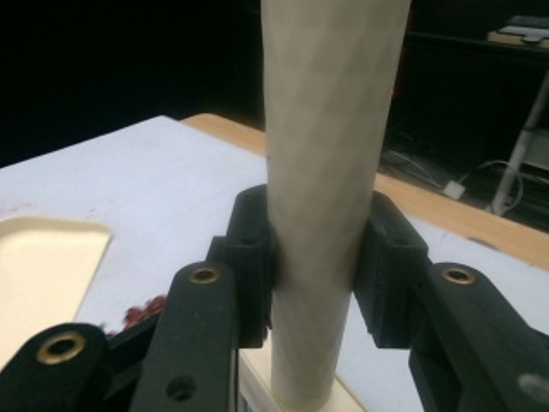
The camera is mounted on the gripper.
Quick one: depth of pixel (136, 74)? Use a full sentence.
The camera sees pixel (136, 74) at a depth of 122cm.
Checking: how far is pixel (206, 153) from my camera right now? Use a full sentence.
Relative to the camera, pixel (206, 153) sits at a depth of 55cm.
How far back from the lens is pixel (23, 339)? Use a full sentence.
The range from the camera to pixel (23, 339) is 28cm.
delta depth pixel (19, 321) vs pixel (316, 67)? Use a full sentence.
Measured from the camera, pixel (19, 321) sits behind pixel (316, 67) by 24cm.
quick check: pixel (24, 244) or pixel (378, 232) closer to cam? Use a full sentence.
For pixel (24, 244) versus pixel (378, 232), closer to the camera is pixel (378, 232).
